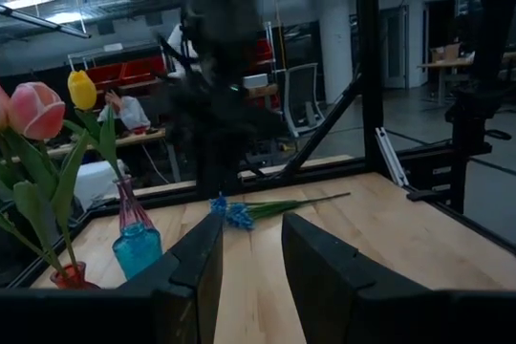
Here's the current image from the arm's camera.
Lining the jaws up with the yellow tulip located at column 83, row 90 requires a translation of 22.1 cm to the left and 1.8 cm up.
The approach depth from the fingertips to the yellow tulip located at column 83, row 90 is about 36.3 cm.
